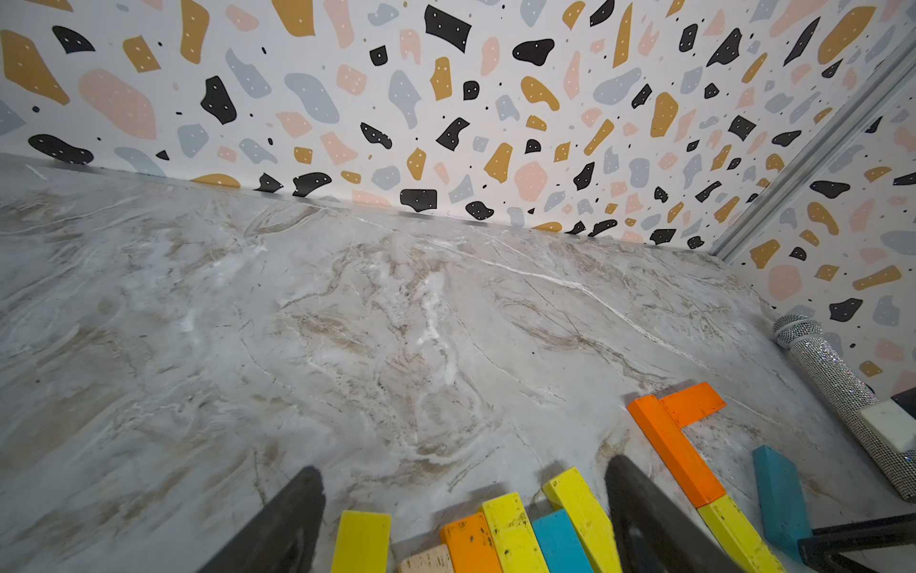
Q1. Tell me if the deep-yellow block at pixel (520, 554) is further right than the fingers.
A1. Yes

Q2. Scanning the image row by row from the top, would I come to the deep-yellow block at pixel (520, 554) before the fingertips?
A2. No

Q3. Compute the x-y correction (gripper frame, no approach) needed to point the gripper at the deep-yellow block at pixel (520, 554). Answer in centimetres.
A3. Right: 4.2 centimetres, then down: 13.7 centimetres

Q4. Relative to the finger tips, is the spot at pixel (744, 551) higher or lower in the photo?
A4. Lower

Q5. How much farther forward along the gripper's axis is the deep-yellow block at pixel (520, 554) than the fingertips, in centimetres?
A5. 5.0 centimetres

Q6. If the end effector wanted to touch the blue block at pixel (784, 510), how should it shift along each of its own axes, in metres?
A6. Right: 0.288 metres, then down: 0.191 metres, then forward: 0.108 metres

